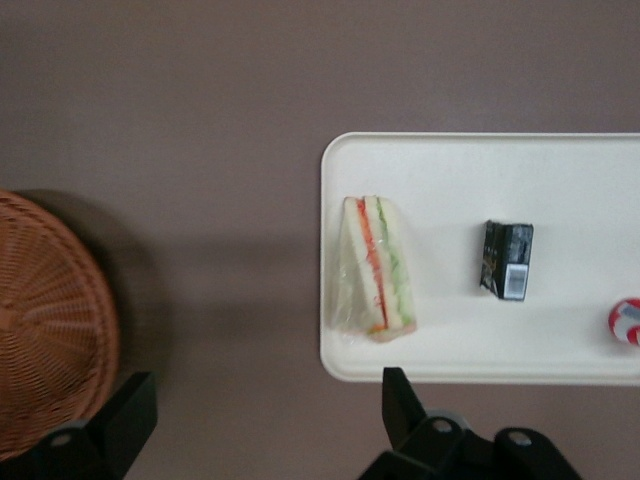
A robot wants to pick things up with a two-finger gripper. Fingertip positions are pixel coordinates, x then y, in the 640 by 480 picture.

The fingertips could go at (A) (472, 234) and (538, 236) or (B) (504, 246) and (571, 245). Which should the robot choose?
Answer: A

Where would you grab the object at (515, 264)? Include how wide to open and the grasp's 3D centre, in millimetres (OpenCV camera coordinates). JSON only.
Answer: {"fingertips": [[464, 264], [541, 251]], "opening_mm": 75, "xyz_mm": [175, 13, 377]}

